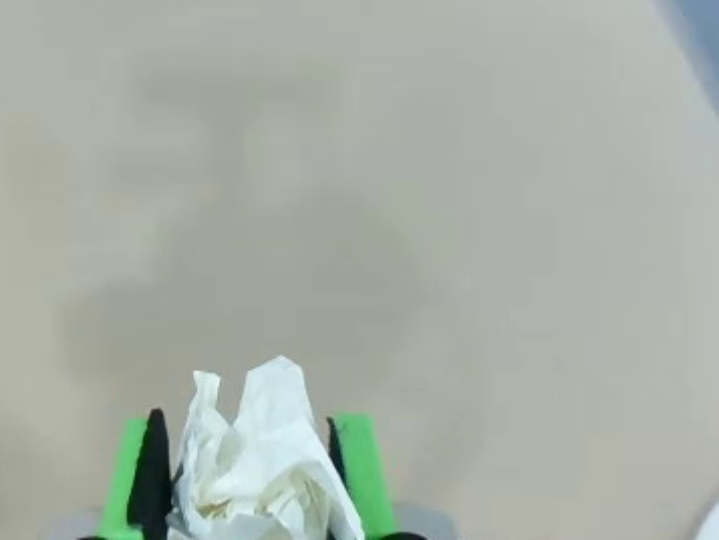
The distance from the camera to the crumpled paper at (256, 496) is 0.123 m.
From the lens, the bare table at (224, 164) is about 0.301 m away.
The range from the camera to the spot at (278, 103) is 0.303 m.
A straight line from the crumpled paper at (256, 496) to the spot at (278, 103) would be 0.212 m long.
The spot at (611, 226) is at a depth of 0.346 m.
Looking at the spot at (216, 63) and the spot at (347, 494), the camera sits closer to the spot at (347, 494).
